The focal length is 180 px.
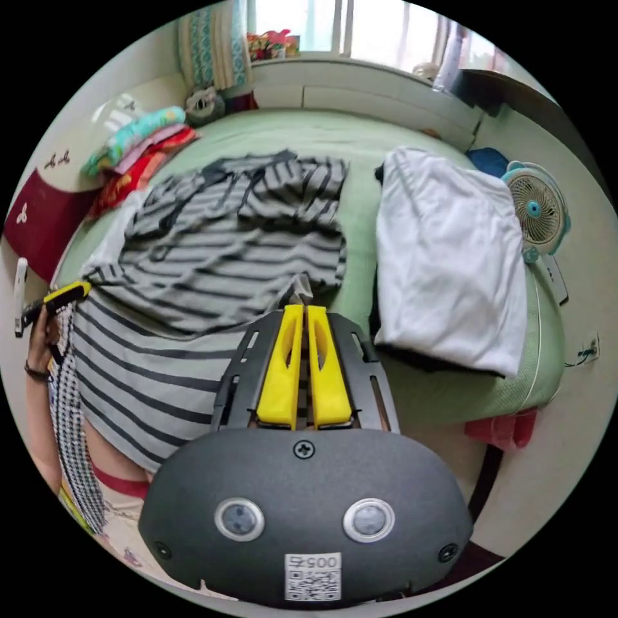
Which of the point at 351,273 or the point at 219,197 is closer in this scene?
the point at 351,273

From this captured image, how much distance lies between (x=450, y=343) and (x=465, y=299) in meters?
0.043

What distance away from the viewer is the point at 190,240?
29.3 cm

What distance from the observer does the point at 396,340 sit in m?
0.123

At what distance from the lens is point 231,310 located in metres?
0.249

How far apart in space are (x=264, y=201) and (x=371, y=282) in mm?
268

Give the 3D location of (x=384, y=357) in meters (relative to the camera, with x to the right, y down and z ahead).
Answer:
(0.099, 0.056, 0.224)

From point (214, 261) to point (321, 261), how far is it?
0.180 meters

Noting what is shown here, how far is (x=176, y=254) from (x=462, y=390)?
568 millimetres

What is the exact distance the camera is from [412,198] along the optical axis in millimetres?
177

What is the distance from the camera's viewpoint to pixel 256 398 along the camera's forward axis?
0.213 feet

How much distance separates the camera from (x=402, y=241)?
16.2 cm

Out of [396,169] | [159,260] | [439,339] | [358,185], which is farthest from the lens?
[358,185]

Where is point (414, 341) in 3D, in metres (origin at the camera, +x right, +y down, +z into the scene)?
(0.079, 0.020, 0.121)

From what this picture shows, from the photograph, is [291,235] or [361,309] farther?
[291,235]

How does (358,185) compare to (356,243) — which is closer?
(356,243)

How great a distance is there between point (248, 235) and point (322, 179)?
18.2 centimetres

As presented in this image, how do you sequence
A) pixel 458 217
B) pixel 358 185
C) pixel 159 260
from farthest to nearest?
pixel 358 185 → pixel 159 260 → pixel 458 217

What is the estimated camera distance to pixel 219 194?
1.106ft

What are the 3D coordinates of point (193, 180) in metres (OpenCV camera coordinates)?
(-0.328, -0.377, 0.357)

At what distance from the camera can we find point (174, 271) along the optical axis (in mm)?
270

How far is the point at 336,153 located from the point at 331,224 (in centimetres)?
36.1

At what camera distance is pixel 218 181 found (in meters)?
0.353
